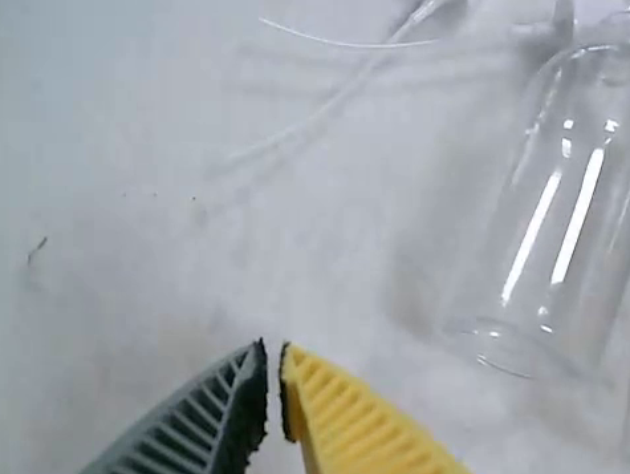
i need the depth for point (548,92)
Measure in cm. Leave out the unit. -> 21.4
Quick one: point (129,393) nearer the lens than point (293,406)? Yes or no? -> No.
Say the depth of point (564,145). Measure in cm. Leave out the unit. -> 20.3
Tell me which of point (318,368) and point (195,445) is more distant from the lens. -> point (318,368)
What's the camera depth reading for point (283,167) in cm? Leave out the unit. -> 22.4
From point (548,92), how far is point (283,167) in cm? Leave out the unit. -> 9.7
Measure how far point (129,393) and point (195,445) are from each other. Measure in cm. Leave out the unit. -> 10.6
